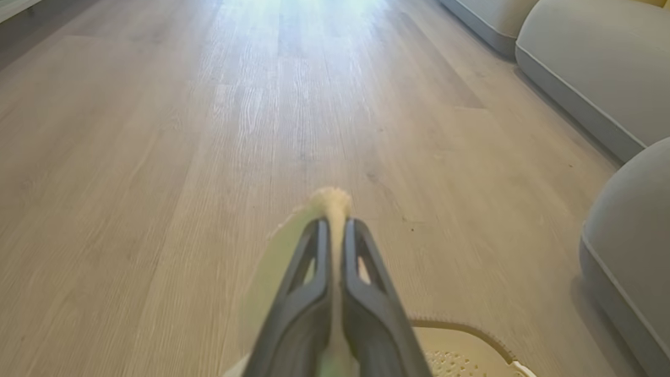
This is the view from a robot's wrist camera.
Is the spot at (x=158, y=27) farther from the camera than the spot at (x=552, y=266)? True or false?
true
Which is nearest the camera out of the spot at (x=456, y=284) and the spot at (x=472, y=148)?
spot at (x=456, y=284)
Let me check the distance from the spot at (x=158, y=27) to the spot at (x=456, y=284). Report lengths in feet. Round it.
5
